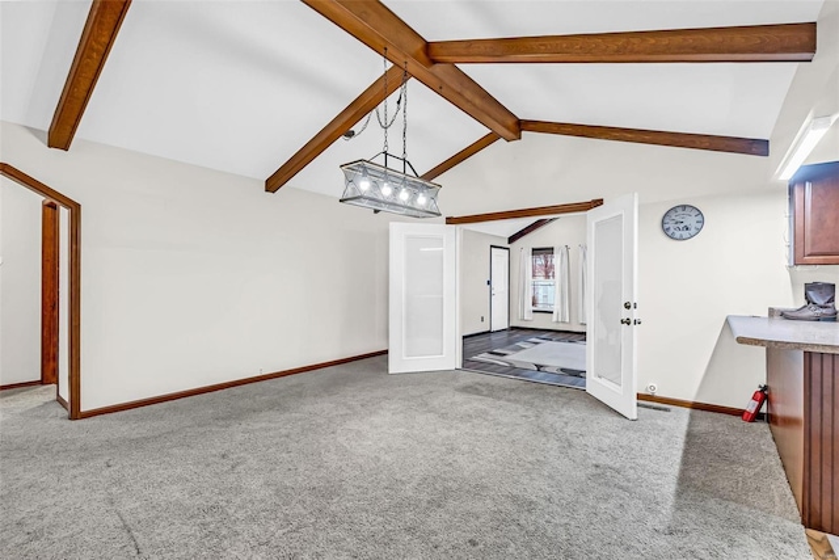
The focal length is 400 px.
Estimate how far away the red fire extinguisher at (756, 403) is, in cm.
343.6
